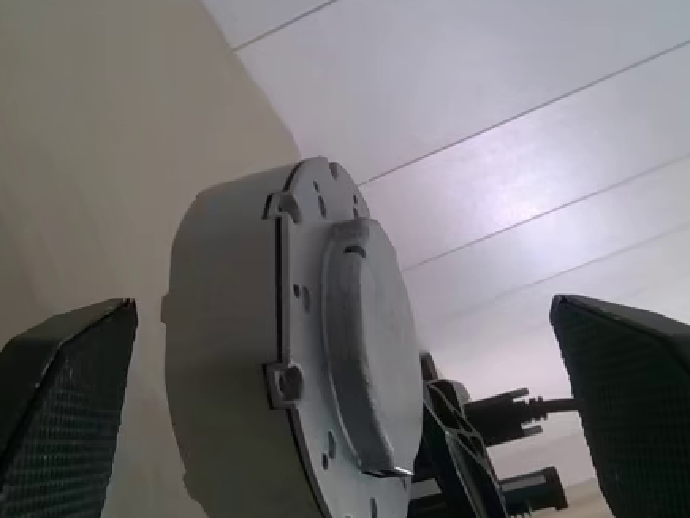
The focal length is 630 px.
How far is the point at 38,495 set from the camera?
0.208ft

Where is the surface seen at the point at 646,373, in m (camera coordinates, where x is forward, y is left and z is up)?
(0.080, -0.038, -0.014)

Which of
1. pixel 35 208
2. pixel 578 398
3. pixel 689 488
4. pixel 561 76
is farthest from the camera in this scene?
pixel 561 76

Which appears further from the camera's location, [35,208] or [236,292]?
[35,208]

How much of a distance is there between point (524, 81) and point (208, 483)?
0.862 meters

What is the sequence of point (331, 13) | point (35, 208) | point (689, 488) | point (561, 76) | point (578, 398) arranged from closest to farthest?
point (689, 488), point (578, 398), point (35, 208), point (331, 13), point (561, 76)

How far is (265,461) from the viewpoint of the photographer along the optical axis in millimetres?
111

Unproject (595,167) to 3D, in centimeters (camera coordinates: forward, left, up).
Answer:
(100.8, -39.6, 14.6)

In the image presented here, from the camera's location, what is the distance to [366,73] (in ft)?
2.672

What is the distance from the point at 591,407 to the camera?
98 mm

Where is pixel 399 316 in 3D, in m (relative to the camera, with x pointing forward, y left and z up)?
(0.162, -0.014, -0.015)

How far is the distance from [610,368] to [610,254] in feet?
3.829

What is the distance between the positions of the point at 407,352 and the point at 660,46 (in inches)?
35.24

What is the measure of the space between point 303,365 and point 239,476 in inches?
0.95

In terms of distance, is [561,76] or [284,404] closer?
[284,404]

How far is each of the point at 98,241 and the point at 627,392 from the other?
220mm

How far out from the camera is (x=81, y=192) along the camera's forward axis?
253mm

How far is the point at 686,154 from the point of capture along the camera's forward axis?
102.1 centimetres

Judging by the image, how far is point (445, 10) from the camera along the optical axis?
2.503 feet

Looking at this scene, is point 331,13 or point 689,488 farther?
point 331,13

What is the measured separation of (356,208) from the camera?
0.567 feet

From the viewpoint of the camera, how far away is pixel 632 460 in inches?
3.31
